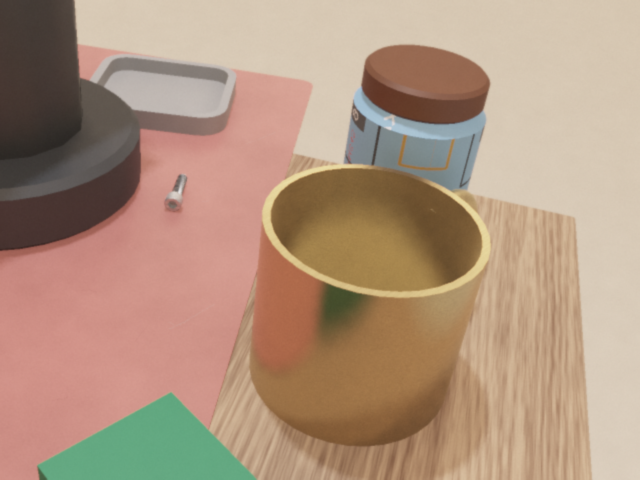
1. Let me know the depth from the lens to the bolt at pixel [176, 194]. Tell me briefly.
Around 16.0 in.
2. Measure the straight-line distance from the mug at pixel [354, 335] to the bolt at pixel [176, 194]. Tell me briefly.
Around 7.0 in.
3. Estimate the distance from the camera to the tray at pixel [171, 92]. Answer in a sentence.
It's about 20.4 in away.
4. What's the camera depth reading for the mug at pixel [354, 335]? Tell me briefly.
Roughly 10.4 in.
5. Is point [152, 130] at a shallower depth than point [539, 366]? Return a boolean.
false
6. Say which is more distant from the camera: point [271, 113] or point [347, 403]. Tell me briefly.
point [271, 113]
